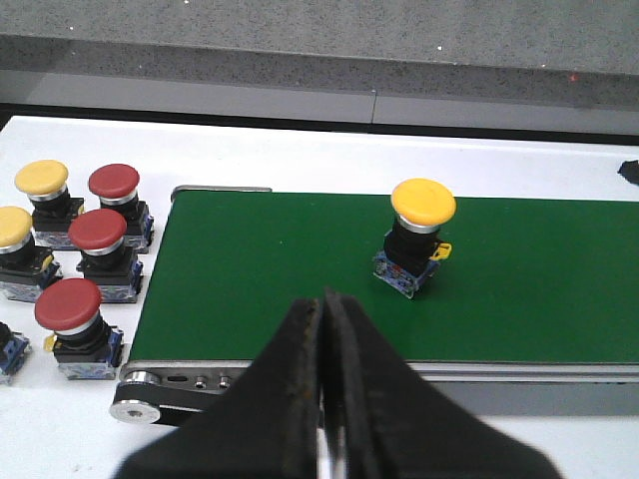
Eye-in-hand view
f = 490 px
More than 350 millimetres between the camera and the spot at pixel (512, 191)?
Yes.
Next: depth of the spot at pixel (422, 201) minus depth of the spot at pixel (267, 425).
221 millimetres.
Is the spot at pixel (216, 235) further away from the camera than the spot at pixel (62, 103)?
No.
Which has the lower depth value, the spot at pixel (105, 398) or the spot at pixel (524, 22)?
The spot at pixel (105, 398).
